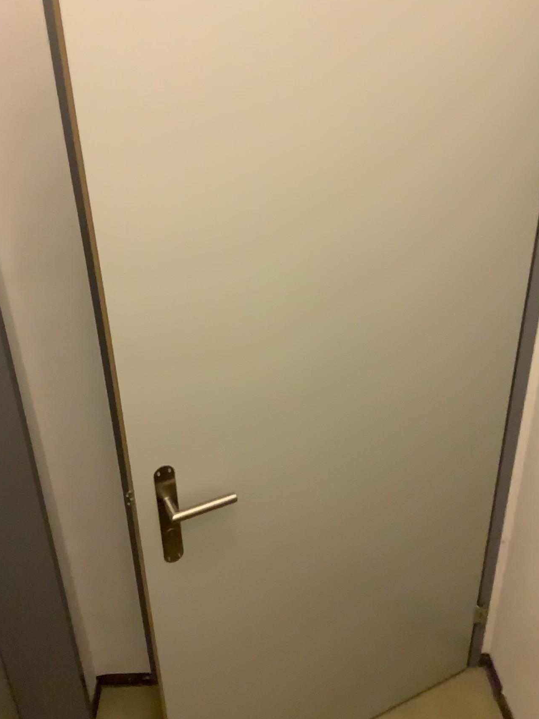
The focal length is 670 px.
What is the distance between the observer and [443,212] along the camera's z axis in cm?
128

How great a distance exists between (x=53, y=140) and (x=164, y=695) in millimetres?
1204

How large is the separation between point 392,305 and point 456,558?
33.4 inches

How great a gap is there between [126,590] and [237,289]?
111 centimetres

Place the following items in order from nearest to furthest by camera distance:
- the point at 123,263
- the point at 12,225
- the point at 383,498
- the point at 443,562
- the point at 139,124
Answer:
the point at 139,124, the point at 123,263, the point at 12,225, the point at 383,498, the point at 443,562

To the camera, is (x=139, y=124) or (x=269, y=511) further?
(x=269, y=511)

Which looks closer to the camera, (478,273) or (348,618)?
(478,273)

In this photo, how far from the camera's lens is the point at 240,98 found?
100cm

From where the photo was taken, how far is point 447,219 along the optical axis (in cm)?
129

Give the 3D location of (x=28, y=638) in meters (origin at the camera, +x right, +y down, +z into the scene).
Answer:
(-0.62, 0.71, 1.74)

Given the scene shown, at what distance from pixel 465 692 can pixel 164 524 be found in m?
1.27

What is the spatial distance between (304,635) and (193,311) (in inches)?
36.8

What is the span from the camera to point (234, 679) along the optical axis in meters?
1.60

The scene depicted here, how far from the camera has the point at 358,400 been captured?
1.39 metres

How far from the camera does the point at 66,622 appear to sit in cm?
173

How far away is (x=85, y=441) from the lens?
1.65m

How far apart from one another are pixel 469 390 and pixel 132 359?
2.68ft

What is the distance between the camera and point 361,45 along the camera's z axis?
41.5 inches

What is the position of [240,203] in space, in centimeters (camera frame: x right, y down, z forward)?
(-5, -25, 108)

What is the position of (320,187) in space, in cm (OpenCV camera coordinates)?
(9, -29, 113)

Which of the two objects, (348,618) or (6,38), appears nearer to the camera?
(6,38)

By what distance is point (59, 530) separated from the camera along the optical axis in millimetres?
1717

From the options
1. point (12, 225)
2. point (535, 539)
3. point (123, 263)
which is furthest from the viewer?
point (535, 539)
